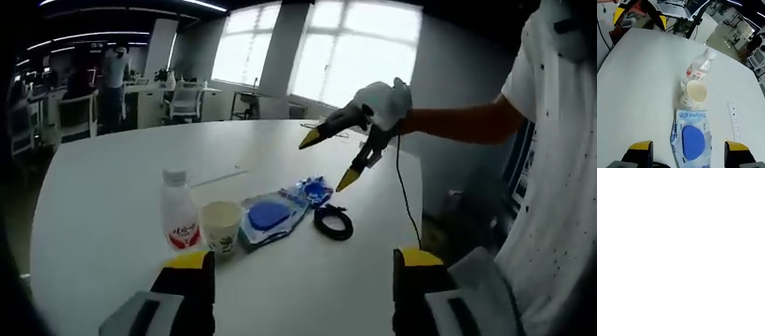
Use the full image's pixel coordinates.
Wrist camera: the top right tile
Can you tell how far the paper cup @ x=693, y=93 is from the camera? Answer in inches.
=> around 10.6 in
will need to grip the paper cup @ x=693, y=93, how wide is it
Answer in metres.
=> around 0.063 m
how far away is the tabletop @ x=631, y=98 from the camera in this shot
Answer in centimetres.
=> around 26.5 cm
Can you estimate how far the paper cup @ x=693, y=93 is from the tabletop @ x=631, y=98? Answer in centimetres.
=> around 19.1 cm
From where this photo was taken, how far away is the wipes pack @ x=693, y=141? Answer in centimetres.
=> around 27.3 cm
